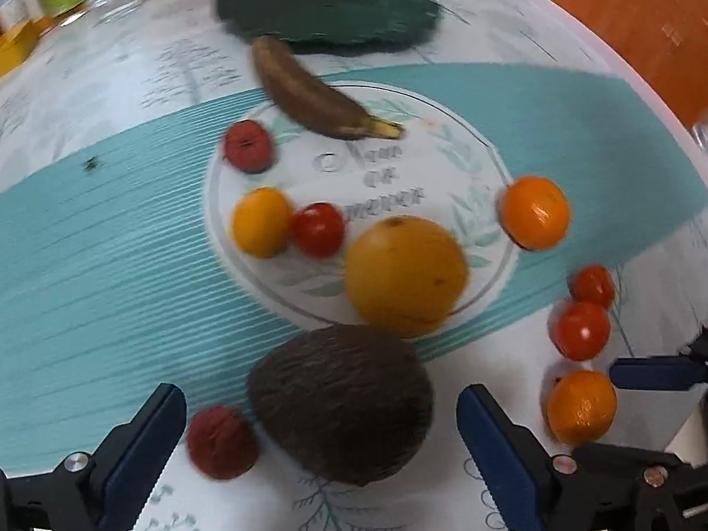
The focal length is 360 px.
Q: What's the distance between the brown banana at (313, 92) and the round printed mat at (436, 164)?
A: ~9.2 cm
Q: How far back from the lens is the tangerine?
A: ~17.0 cm
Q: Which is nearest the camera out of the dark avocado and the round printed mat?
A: The dark avocado
